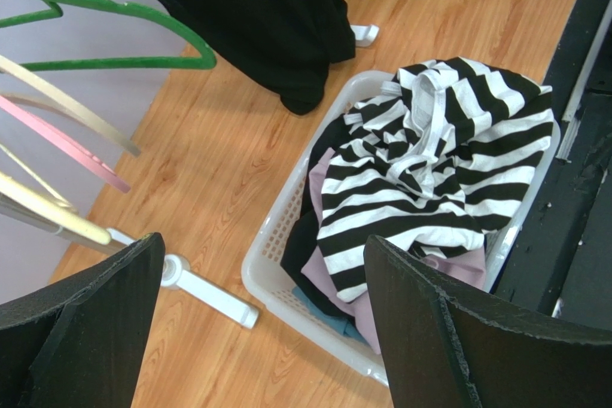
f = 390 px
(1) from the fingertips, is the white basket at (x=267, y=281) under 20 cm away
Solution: Nope
